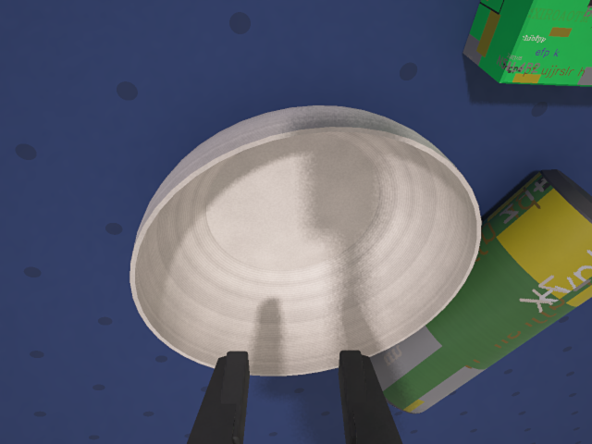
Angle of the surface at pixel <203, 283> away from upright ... 42°
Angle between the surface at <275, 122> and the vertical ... 6°
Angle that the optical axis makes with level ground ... 48°
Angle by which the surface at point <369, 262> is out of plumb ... 46°
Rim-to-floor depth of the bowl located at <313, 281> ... 4.2 cm
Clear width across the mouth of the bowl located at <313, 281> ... 12.3 cm
